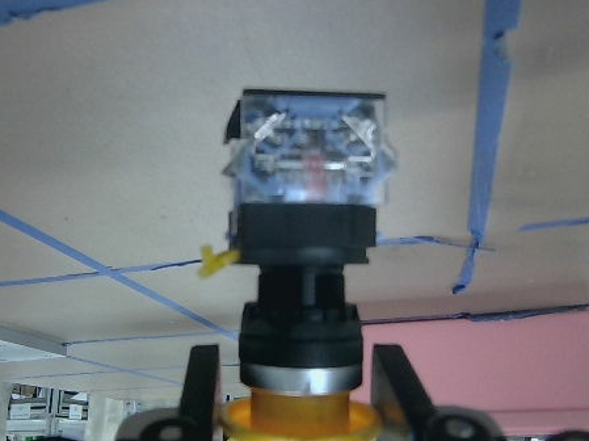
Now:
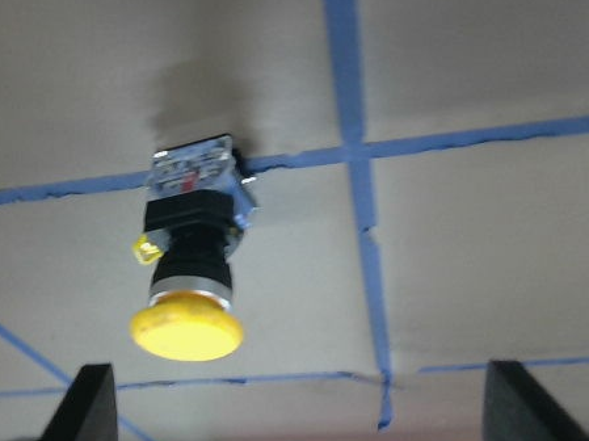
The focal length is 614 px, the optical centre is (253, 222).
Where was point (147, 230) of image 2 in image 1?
moved
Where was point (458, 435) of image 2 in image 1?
[543, 292]
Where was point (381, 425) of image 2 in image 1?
[457, 288]
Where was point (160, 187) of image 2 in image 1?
moved
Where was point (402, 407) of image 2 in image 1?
[486, 269]
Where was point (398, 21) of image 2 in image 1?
out of view
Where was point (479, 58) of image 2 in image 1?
out of view
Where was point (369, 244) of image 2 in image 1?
[500, 62]
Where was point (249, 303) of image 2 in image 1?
hidden
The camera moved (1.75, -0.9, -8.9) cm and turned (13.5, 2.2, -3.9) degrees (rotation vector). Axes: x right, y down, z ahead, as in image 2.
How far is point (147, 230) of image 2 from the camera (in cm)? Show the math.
Same point in image 1: it moved, so can't triangulate
Estimated depth ≈ 22.3 cm
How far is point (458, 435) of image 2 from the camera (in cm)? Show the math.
Same point in image 1: (543, 292)
Lens distortion: small
With the camera's turn undone = (543, 292) rotated by (-13.5, -2.2, 3.9) degrees = (520, 463)
Parallax in x = 520 - 458 = 62 px
Pixels from centre = 520 - 253 = 267 px
Depth = (focal length * move right - pixels from centre * move ahead) / parallax = (614 * 1.75 - 267 * (-8.9)) / 62 = (1074.5 - (-2376.3)) / 62 = 3450.8 / 62 = 55.7 cm
